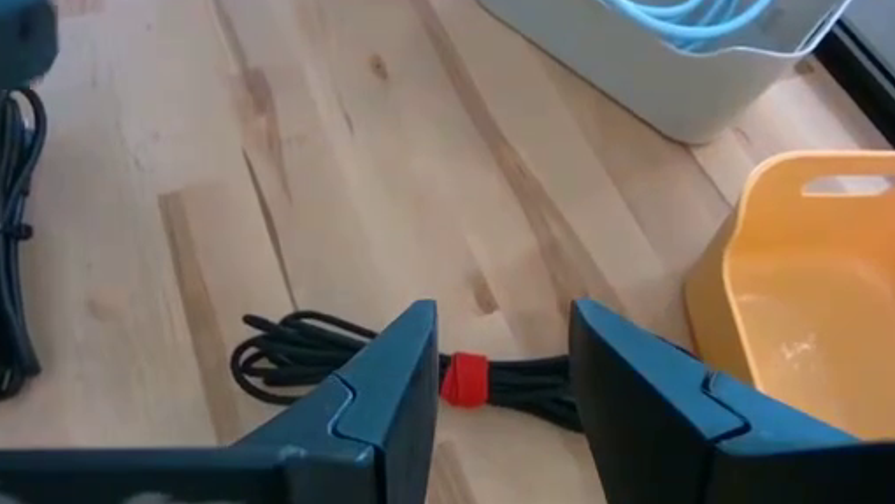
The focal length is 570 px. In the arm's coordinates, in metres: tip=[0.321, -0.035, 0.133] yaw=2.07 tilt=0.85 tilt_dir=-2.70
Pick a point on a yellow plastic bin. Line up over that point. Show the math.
Yellow plastic bin: pixel (857, 283)
Going straight down, the gripper lands at: (462, 443)
Offset right in the image ≈ 0.205 m
Offset up in the image ≈ 0.082 m
Image right, in the arm's axes = (cos(yaw), sin(yaw)) = (cos(2.07), sin(2.07)) = (-0.479, 0.878)
Image up, in the arm's axes = (-sin(yaw), cos(yaw)) = (-0.878, -0.479)
Move = offset right * image right + offset up * image up = 0.205 * (-0.479, 0.878) + 0.082 * (-0.878, -0.479) = (-0.170, 0.141) m
Target = tip + move = (0.321, -0.035) + (-0.170, 0.141) = (0.151, 0.106) m
Distance to move = sqrt((-0.170)^2 + 0.141^2) = 0.221 m
Lined up to begin with (within 0.02 m)? 0.221 >= 0.02, so no
